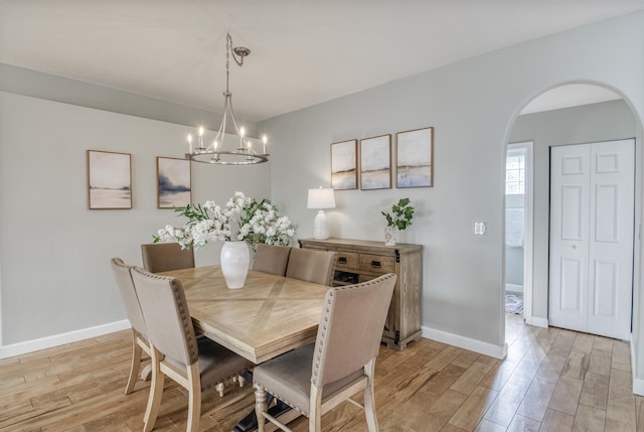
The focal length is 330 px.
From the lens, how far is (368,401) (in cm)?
175

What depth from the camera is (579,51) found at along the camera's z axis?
2.45 meters

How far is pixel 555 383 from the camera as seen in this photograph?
2.44 meters

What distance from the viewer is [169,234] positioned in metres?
2.19

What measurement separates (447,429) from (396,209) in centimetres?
185

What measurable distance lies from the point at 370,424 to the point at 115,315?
10.1ft

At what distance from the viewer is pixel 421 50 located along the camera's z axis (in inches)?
111

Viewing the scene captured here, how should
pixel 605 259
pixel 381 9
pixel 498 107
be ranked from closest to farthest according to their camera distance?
pixel 381 9, pixel 498 107, pixel 605 259

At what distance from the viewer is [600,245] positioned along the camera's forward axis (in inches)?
133

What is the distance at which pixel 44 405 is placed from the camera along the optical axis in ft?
7.24

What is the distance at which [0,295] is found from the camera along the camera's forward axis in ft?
9.57

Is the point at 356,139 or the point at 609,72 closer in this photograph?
the point at 609,72

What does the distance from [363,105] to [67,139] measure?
306 cm

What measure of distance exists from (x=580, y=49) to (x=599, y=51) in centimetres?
12

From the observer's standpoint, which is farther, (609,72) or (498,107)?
(498,107)

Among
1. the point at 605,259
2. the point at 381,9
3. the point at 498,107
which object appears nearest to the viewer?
the point at 381,9

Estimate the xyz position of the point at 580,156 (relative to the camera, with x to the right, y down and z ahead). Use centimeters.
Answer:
(275, -63, 349)

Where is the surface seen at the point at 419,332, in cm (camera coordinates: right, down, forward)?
(96, 116, 326)

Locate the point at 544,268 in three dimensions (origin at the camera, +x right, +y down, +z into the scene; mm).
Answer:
(2509, 589, 3695)

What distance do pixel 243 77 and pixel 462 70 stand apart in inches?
83.5

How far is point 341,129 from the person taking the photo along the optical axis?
13.1ft

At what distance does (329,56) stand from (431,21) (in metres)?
0.91

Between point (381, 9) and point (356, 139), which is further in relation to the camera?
point (356, 139)
